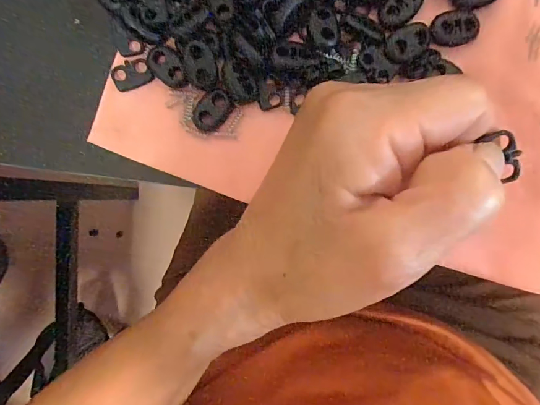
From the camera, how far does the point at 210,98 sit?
17.7cm

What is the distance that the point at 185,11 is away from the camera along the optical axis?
0.566 ft

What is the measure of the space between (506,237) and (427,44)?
0.312 feet

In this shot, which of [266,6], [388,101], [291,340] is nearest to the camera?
[388,101]

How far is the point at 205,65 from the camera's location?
175mm

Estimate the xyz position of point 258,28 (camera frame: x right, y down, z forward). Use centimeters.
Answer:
(-0.5, -7.9, 17.2)

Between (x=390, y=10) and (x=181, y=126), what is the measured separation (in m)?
0.109

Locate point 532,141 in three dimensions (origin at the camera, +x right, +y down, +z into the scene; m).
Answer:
(0.119, -0.028, 0.175)

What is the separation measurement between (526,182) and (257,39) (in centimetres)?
13.9

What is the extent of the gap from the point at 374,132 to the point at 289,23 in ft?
0.294

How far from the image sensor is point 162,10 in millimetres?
173

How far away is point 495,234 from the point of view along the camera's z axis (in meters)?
0.178

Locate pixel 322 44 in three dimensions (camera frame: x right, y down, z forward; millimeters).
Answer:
(24, -71, 172)

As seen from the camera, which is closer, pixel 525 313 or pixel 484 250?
pixel 484 250

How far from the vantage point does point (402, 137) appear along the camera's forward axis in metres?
0.109

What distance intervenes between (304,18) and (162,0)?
6.4cm

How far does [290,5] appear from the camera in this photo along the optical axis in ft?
0.555

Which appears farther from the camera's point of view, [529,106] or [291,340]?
[291,340]

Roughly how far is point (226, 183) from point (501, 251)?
132 mm

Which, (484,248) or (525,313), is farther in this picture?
(525,313)

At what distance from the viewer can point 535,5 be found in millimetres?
173

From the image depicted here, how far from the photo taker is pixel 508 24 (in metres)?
0.173

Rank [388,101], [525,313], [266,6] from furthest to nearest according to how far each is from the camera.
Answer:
1. [525,313]
2. [266,6]
3. [388,101]
